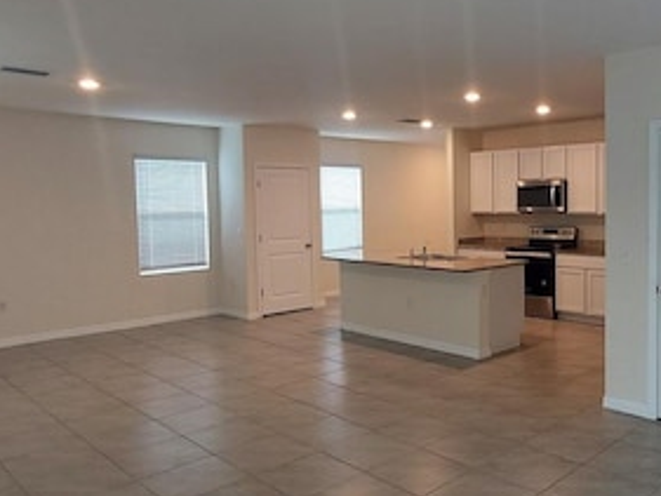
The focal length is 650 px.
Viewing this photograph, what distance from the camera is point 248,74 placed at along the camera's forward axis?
5.18 m

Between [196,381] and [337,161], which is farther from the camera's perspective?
[337,161]

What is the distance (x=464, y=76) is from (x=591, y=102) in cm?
190

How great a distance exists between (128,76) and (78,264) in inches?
125

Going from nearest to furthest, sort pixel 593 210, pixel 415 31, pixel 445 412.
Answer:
pixel 415 31
pixel 445 412
pixel 593 210

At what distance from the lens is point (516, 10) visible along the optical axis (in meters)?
3.30

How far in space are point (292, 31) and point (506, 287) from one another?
3.45 m

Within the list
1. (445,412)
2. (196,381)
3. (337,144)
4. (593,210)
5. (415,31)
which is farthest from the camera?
(337,144)

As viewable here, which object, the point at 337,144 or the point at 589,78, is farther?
the point at 337,144

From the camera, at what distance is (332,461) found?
382 cm

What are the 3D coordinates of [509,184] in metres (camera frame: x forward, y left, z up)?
(8.20, -2.35, 0.83)

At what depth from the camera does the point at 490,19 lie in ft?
11.4

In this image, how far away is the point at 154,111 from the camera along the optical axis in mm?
7342

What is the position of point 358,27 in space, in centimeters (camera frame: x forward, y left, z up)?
(375, -18, 127)

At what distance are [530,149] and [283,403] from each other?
473 cm

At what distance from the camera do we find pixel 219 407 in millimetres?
4981

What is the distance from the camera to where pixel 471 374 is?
17.8 feet

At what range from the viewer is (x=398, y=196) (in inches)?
421

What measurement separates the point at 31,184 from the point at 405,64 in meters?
4.66

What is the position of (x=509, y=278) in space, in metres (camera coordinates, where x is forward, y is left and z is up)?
(6.25, -1.78, -0.30)

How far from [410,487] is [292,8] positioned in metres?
2.57

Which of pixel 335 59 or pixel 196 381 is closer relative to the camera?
pixel 335 59

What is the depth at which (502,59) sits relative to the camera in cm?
443
